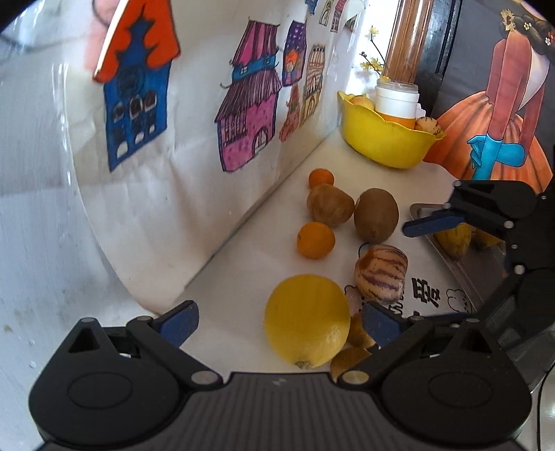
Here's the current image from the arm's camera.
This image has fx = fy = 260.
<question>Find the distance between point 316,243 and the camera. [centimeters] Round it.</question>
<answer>Roughly 23 cm.</answer>
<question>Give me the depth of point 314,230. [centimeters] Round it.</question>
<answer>That's 23 cm.</answer>
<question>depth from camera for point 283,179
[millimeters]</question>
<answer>The depth is 313 mm.</answer>
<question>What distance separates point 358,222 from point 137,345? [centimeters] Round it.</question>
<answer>Roughly 23 cm.</answer>
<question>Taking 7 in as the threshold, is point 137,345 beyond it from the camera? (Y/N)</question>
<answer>N</answer>
